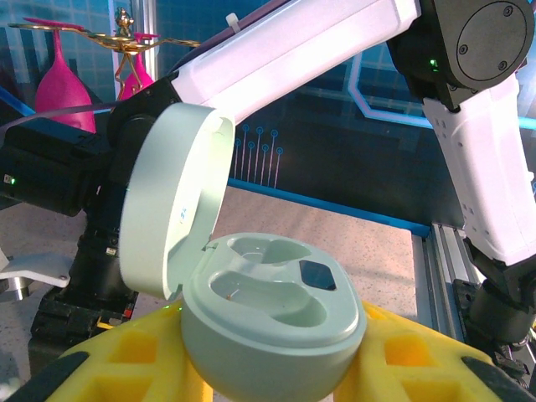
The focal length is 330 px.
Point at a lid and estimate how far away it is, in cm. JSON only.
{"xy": [177, 184], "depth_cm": 6.4}
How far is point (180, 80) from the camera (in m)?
0.228
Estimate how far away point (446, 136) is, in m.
0.292
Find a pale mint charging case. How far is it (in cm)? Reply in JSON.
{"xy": [274, 322], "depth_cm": 5.9}
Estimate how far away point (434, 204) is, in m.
0.689
